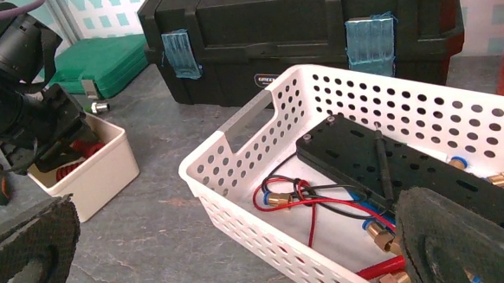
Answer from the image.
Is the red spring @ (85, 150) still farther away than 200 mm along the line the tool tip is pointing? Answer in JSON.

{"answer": true}

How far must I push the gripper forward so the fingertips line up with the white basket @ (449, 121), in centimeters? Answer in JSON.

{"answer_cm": 20.4}

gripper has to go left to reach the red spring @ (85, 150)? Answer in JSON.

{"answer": true}

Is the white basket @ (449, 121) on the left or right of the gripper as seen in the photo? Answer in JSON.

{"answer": "right"}

